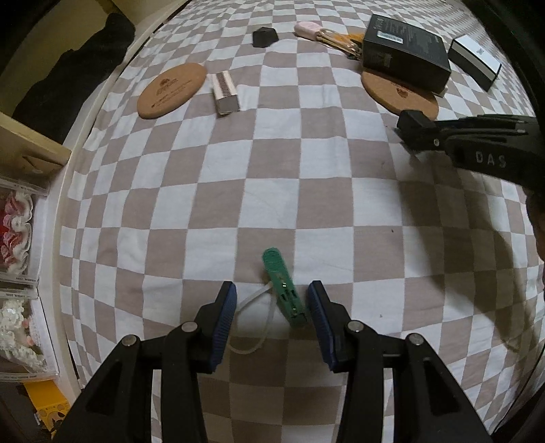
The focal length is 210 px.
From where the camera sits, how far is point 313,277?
131 mm

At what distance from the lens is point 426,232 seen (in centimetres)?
12.6

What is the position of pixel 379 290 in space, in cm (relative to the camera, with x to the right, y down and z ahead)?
(7.3, 3.8, 12.3)

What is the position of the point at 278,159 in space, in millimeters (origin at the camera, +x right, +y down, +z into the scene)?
(6, -57, 153)

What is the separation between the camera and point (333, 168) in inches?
5.78

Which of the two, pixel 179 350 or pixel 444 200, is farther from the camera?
pixel 444 200

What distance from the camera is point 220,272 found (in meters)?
0.14

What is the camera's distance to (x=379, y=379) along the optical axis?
0.05 m

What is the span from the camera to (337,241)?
0.13m

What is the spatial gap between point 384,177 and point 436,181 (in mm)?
54

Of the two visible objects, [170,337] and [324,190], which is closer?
[170,337]

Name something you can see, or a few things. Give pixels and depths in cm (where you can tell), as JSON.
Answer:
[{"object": "black-and-white box", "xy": [475, 61]}, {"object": "green flat gadget", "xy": [283, 290], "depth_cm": 12.2}]

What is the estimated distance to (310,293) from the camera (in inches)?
4.41

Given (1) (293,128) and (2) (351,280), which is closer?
(2) (351,280)

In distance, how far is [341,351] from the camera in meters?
0.07

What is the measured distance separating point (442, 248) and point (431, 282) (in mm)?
28

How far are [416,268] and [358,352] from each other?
97 mm

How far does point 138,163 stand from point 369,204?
21.3 cm
